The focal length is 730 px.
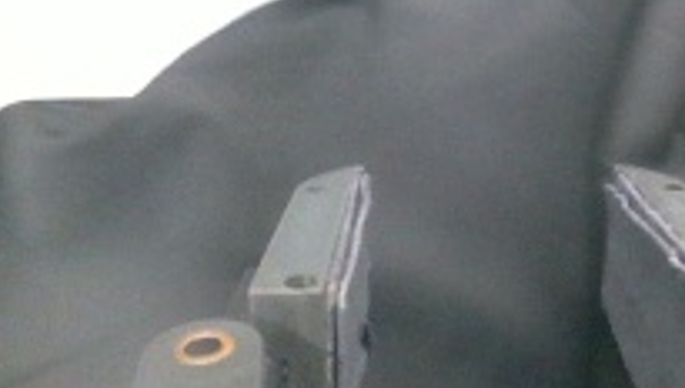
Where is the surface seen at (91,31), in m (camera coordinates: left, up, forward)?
(0.067, 0.044, 0.204)

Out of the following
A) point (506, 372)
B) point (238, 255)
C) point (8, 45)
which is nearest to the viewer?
point (506, 372)

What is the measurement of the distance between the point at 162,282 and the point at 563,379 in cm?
8.8

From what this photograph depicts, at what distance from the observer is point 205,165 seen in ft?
0.58

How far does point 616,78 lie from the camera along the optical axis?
18.1cm

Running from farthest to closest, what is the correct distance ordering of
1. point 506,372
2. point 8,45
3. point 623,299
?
point 8,45 → point 506,372 → point 623,299

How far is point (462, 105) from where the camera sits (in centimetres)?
17.7

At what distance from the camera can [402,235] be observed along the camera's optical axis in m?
0.16

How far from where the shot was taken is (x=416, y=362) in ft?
0.46

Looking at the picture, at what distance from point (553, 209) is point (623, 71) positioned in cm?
4.7

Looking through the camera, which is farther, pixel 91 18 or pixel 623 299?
pixel 91 18

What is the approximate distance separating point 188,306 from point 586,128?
10.2cm

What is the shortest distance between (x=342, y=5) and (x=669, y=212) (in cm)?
12.8

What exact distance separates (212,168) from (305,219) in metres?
0.09

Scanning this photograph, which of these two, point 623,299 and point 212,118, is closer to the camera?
point 623,299

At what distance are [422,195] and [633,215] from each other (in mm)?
80

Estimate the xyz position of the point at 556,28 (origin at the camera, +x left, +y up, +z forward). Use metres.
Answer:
(-0.057, 0.044, 0.188)

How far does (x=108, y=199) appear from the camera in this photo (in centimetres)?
17.5

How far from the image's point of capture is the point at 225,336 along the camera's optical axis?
0.07 meters

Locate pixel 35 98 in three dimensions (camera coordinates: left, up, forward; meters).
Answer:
(0.076, 0.024, 0.189)

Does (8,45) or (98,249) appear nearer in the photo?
(98,249)

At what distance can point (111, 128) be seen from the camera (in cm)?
18.1

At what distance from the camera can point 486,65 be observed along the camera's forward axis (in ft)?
0.60
